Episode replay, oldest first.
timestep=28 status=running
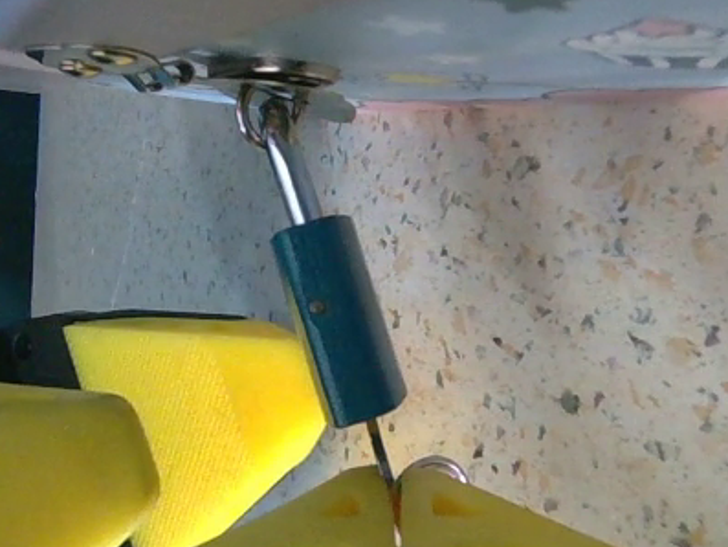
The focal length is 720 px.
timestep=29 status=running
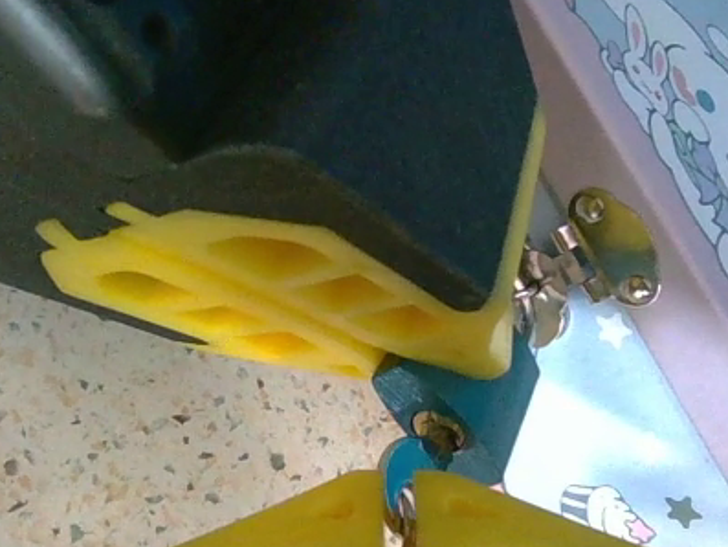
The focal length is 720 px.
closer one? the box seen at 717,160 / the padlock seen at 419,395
The padlock.
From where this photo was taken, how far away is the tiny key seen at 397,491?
~90 mm.
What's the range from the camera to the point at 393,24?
~64 mm.
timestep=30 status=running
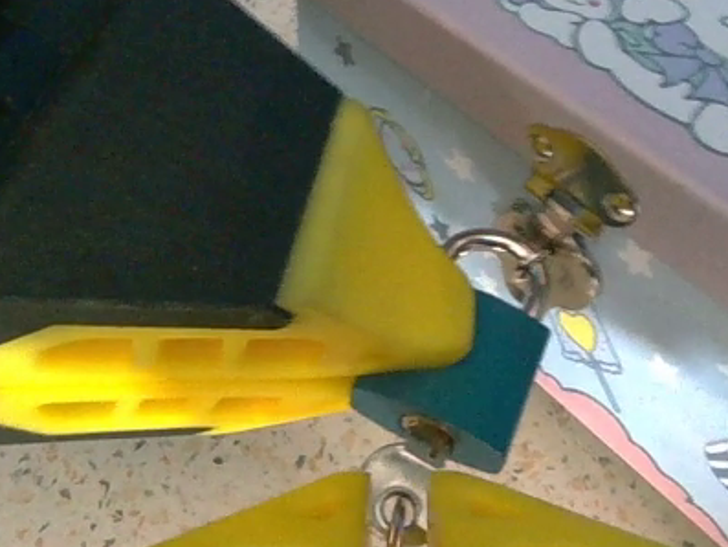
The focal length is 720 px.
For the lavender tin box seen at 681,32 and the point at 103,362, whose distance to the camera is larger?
The lavender tin box seen at 681,32.
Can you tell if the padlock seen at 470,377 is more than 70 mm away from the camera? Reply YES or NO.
YES.
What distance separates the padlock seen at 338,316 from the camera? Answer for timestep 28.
~84 mm.
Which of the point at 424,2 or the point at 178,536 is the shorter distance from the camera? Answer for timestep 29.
The point at 424,2.
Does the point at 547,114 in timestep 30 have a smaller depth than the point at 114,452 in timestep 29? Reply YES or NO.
YES.
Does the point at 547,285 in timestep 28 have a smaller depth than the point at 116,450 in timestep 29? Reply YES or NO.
YES.
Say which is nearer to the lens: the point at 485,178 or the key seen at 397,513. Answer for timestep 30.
The key seen at 397,513.
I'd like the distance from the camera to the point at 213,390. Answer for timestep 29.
~155 mm.
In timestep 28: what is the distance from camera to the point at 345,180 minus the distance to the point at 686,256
~72 mm.
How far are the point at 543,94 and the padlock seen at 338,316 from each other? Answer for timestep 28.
~49 mm.
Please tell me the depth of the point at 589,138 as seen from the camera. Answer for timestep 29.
~123 mm.
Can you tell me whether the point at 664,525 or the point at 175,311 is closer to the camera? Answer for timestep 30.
The point at 175,311.
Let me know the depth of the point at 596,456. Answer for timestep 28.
~101 mm.
